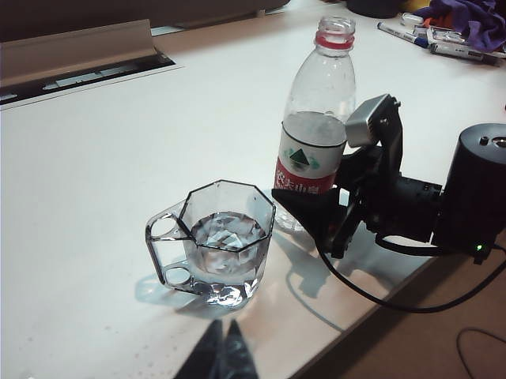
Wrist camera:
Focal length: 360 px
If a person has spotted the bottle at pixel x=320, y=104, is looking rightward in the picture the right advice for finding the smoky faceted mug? no
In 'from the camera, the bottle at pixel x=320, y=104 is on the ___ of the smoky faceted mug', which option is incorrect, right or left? left
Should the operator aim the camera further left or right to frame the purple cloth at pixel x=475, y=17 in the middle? right
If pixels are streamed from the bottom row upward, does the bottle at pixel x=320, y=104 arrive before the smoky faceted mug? no
